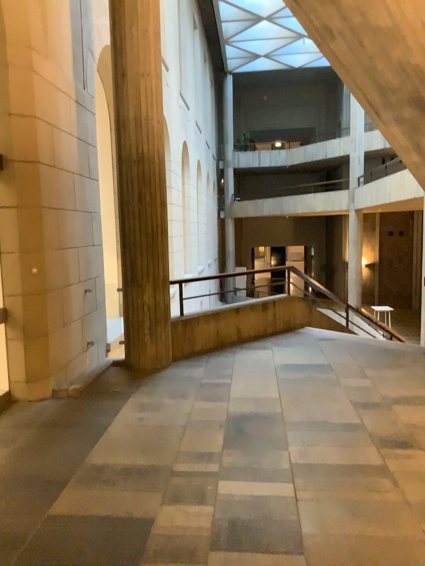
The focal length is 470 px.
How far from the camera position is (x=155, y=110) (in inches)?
192

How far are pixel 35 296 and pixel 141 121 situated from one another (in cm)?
210

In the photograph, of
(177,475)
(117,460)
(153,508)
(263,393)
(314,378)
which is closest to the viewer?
(153,508)

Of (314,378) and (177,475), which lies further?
(314,378)

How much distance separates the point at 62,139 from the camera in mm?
4484

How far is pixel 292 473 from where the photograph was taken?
9.60 feet

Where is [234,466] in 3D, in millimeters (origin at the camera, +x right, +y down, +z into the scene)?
(149, 1223, 3027)

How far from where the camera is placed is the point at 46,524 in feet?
8.03

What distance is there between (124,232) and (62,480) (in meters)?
2.69

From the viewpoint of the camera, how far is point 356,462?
3033 mm

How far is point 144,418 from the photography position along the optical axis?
3.79 m

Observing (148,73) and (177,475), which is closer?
(177,475)

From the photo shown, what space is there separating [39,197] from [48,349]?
1389mm

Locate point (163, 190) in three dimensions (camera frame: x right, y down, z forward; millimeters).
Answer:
(-506, -919, 4980)

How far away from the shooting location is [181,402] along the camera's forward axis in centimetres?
412

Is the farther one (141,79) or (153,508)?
(141,79)

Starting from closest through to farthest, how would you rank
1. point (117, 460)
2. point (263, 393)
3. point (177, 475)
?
1. point (177, 475)
2. point (117, 460)
3. point (263, 393)

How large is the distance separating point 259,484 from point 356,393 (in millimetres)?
1752

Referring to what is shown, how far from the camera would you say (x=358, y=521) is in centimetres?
243

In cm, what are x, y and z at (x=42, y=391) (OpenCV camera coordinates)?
(-155, 105, 430)

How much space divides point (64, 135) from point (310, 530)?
12.8ft

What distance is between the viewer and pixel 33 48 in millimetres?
4137

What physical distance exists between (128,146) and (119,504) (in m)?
3.52
